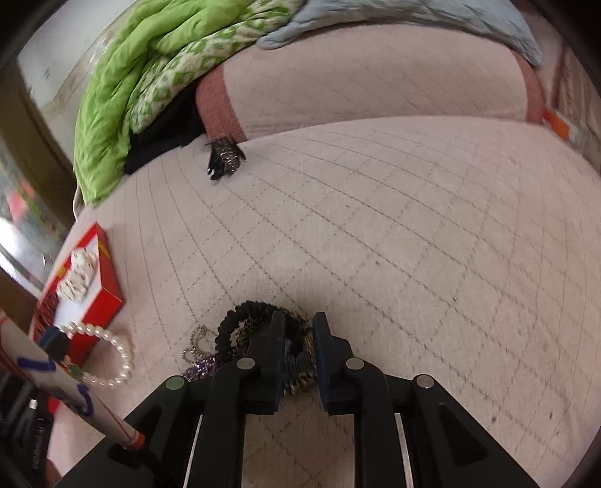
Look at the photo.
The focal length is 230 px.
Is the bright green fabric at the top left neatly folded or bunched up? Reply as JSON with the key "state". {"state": "bunched up"}
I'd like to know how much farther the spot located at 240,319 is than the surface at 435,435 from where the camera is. 4 in.
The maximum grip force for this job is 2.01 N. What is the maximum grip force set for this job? The maximum grip force is set to 2.01 N.
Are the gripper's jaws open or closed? The gripper is open, with a gap between its two jaws.
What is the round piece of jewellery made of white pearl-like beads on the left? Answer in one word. Bracelet
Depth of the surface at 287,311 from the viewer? 6 in.
